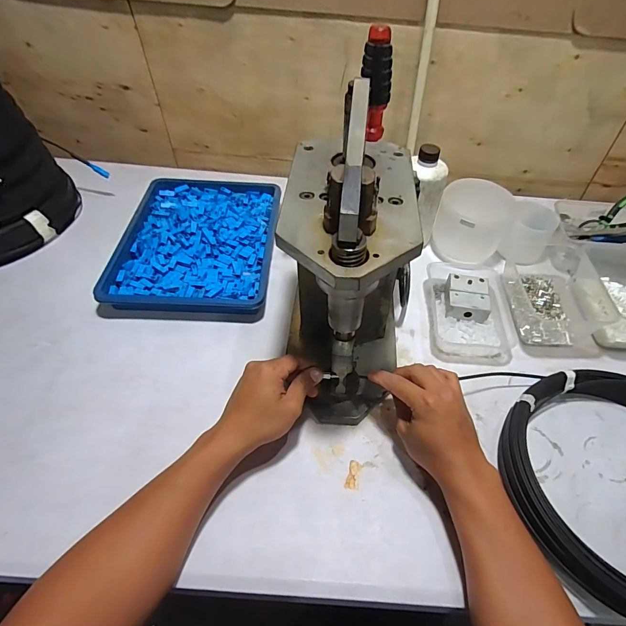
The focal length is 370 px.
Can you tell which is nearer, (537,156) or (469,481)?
(469,481)

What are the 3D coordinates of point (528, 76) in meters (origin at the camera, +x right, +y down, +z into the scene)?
(0.429, -0.457, 0.760)

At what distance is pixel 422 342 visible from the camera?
0.544 m

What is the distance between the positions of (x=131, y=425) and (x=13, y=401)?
142 millimetres

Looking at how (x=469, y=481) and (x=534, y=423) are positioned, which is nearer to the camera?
(x=469, y=481)

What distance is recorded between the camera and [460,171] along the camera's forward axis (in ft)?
2.962

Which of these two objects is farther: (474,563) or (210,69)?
(210,69)

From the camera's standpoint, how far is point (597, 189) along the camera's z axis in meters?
0.883

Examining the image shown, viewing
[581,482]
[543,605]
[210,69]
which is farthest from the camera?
[210,69]

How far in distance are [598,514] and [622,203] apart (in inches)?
21.22

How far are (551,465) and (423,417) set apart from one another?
0.191 meters

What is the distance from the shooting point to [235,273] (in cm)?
61.9

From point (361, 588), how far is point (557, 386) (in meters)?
0.337

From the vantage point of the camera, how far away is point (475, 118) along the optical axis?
824mm

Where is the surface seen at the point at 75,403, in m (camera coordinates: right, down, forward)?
(-0.286, 0.116, 0.476)

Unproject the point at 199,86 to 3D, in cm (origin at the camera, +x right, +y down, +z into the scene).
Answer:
(-22.3, -44.9, 84.8)

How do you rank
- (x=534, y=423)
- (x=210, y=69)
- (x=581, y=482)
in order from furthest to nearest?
(x=210, y=69) → (x=534, y=423) → (x=581, y=482)

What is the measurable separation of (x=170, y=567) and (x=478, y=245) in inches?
25.37

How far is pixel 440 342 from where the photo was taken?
0.529m

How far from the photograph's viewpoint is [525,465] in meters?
0.366

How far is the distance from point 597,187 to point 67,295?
111.7 cm

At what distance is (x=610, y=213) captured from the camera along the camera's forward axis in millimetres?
636

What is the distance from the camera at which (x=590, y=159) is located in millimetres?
847
